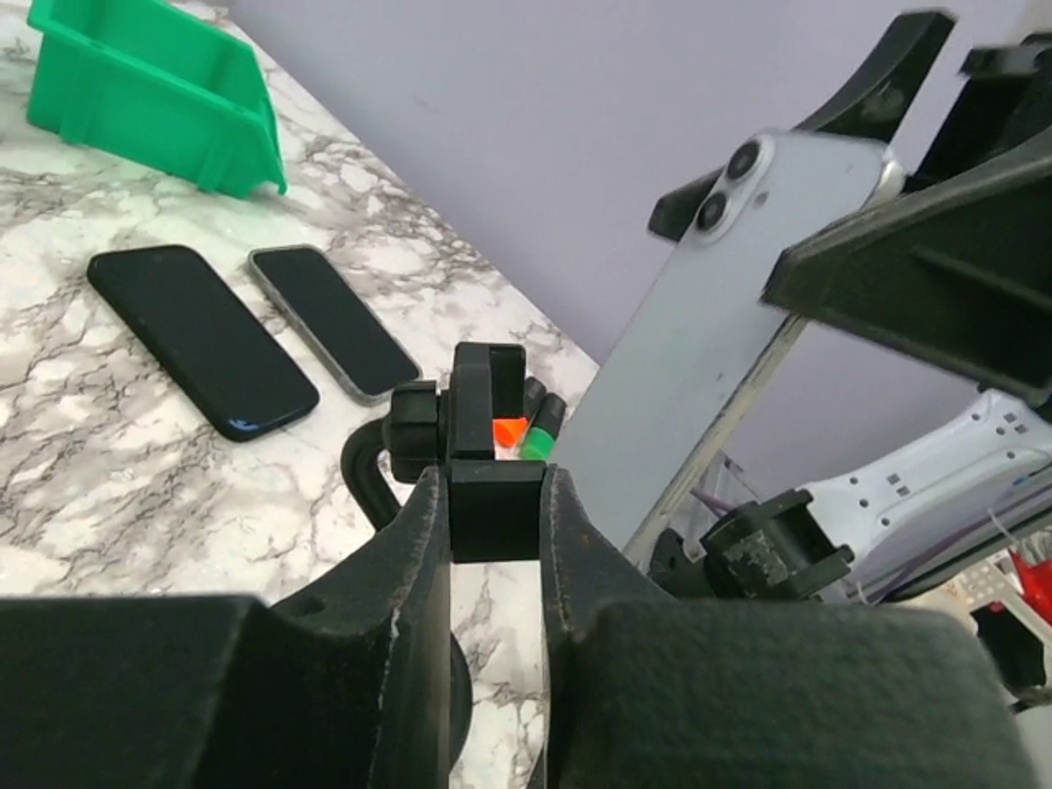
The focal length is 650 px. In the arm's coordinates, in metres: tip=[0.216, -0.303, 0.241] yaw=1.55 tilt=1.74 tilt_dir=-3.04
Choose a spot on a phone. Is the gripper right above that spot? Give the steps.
Phone: at (209, 344)
Spot straight below the gripper: (502, 484)
Offset right in the image ≈ -0.094 m
Offset up in the image ≈ 0.237 m
Image right, in the arm's axes = (cos(yaw), sin(yaw)) = (cos(1.55), sin(1.55)) = (0.021, 1.000)
Image up, in the arm's axes = (-sin(yaw), cos(yaw)) = (-1.000, 0.021)
Move = offset right * image right + offset up * image up = -0.094 * (0.021, 1.000) + 0.237 * (-1.000, 0.021) = (-0.239, -0.089) m
New position = tip + move = (0.216, -0.303) + (-0.239, -0.089) = (-0.023, -0.392) m
Length of the move = sqrt((-0.239)^2 + (-0.089)^2) = 0.255 m
Lined up (within 0.02 m)? 0.255 >= 0.02, so no
